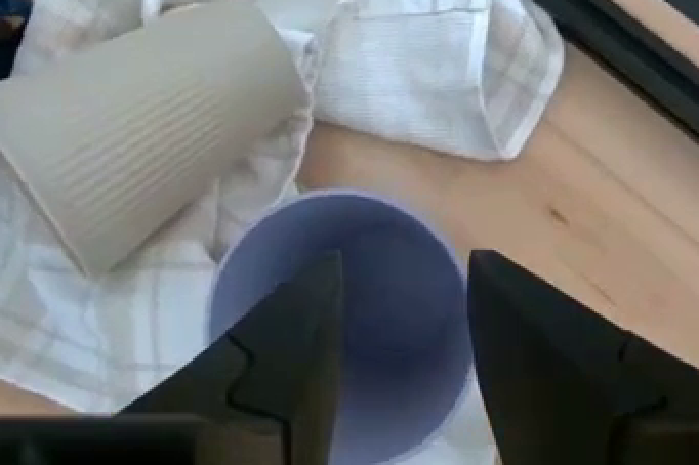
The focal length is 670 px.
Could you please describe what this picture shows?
Two dark gripper fingers reach over an upright bluish-purple cup, with a beige ribbed cup lying on its side on a white checked cloth on a wooden surface.
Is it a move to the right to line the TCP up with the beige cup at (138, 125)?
nope
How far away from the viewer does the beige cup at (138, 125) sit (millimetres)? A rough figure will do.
about 229 millimeters
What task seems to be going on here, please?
The gripper seems to be about to grasp the rim of the purple cup.
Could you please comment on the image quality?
Slightly blurry, with soft lighting.
